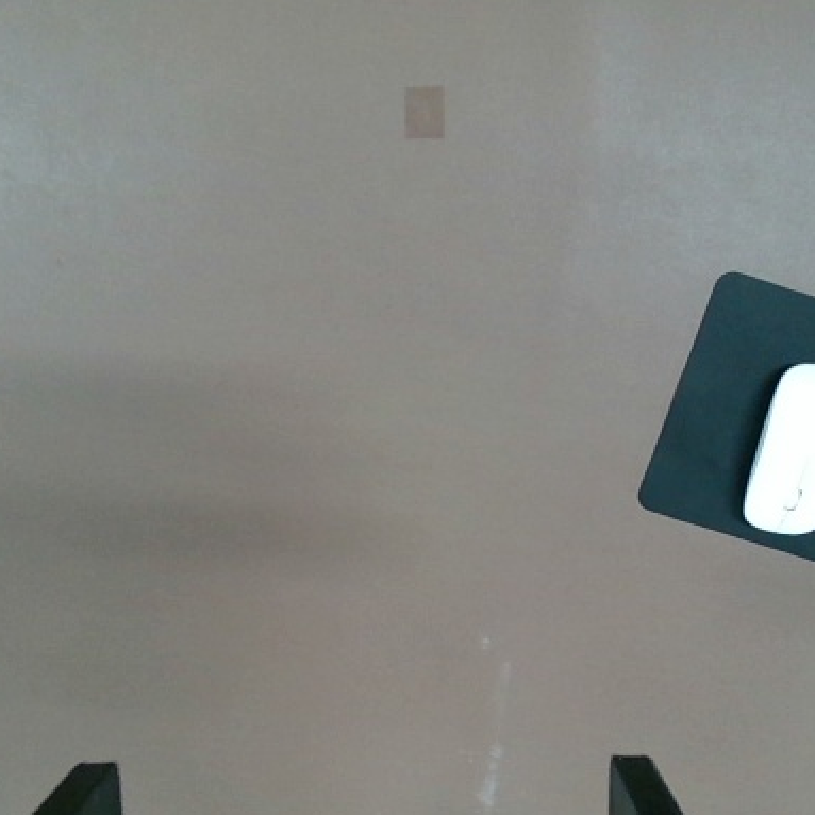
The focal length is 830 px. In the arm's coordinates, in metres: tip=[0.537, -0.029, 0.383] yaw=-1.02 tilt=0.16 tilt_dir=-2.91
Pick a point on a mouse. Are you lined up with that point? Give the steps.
Mouse: at (809, 437)
Going straight down, the gripper lands at: (435, 414)
Gap right in the image ≈ 0.235 m
Gap up in the image ≈ -0.013 m
Image right, in the arm's axes = (cos(yaw), sin(yaw)) = (cos(-1.02), sin(-1.02)) = (0.523, -0.852)
Image up, in the arm's axes = (-sin(yaw), cos(yaw)) = (0.852, 0.523)
Move = gap right × image right + gap up × image up = 0.235 × (0.523, -0.852) + (-0.013) × (0.852, 0.523) = (0.112, -0.207) m
New position = tip + move = (0.537, -0.029) + (0.112, -0.207) = (0.649, -0.236) m
Distance to move = √(0.112² + (-0.207)²) = 0.235 m
Lined up (within 0.02 m)? 0.235 ≥ 0.02, so no
